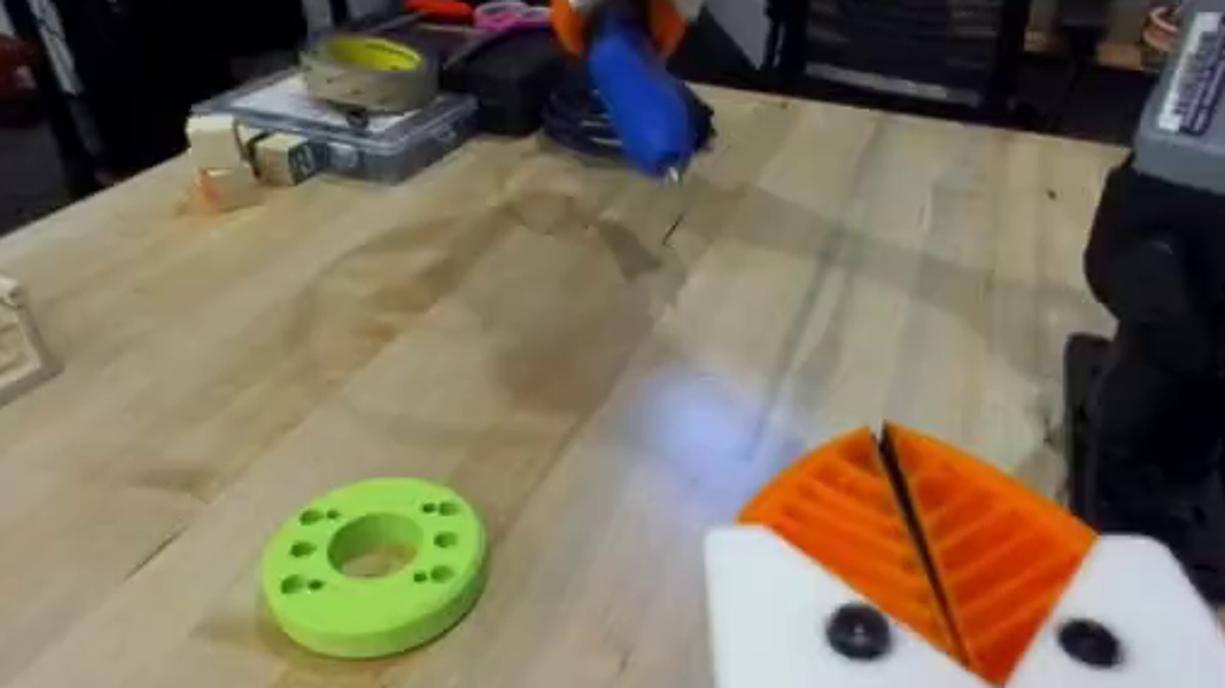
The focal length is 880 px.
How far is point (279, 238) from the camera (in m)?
0.617
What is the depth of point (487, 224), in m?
0.647
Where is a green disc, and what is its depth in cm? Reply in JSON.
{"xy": [376, 555], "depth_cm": 38.2}
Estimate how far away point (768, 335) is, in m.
0.542
